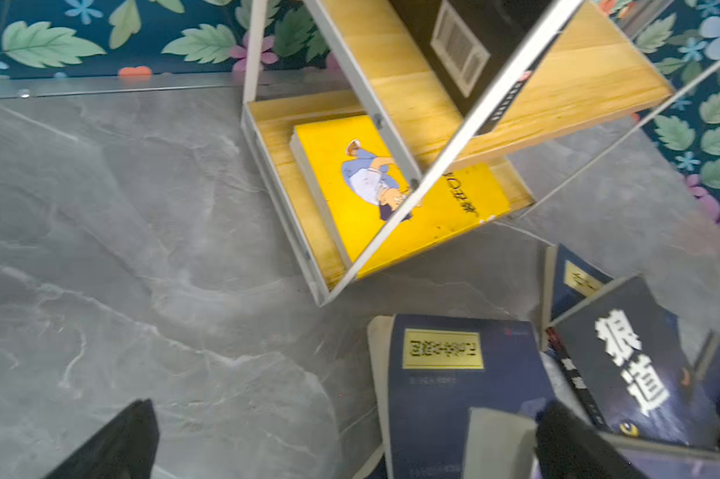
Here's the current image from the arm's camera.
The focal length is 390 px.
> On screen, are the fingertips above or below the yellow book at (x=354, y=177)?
Below.
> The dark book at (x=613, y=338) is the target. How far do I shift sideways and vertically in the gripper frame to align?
286mm right; 220mm down.
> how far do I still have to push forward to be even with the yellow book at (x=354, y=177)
281mm.
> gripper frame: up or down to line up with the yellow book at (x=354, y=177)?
Down.
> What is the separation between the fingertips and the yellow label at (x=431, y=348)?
267mm.
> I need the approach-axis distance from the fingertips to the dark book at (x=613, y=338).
245mm.
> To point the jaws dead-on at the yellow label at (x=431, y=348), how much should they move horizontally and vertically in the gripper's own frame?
75mm right; 173mm down.
